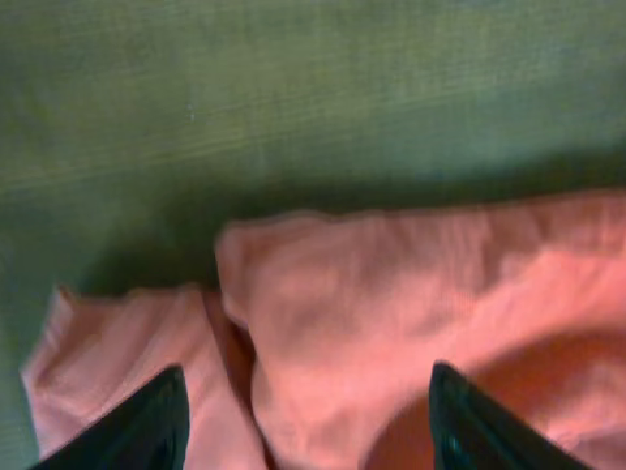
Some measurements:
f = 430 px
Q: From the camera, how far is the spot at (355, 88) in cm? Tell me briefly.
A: About 16.3cm from the camera.
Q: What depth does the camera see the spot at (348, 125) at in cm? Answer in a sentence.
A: Its depth is about 16.5cm.
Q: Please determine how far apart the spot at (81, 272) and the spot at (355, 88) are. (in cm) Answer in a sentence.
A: That's roughly 13.1cm.
